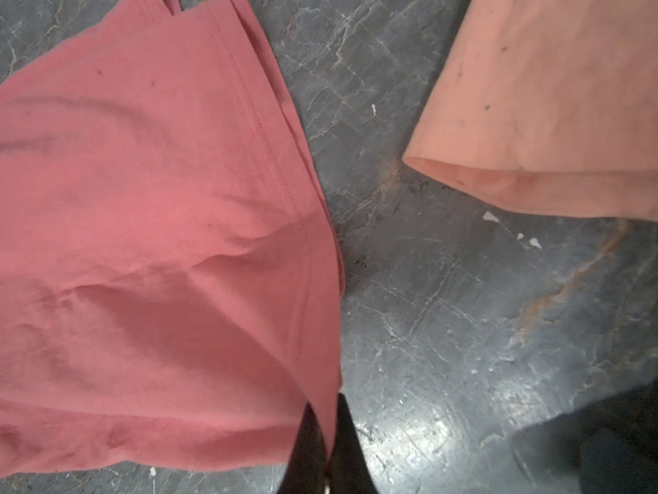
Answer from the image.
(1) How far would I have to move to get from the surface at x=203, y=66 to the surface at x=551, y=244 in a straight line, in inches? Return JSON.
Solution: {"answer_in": 8.8}
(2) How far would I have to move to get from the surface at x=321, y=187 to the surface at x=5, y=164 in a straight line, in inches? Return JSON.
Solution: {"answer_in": 9.1}
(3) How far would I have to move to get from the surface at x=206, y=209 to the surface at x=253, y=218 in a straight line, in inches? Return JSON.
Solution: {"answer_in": 1.2}
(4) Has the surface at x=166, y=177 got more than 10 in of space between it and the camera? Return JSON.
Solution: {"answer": false}
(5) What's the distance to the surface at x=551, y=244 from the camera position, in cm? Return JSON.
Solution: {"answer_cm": 14.0}
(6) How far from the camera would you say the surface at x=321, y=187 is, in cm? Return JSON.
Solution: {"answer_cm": 16.6}
